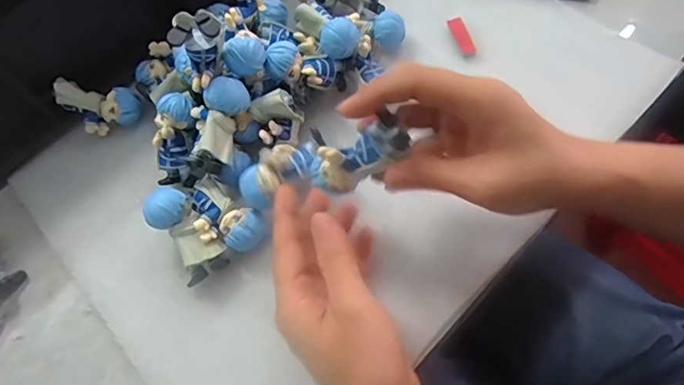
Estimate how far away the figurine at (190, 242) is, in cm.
31.0
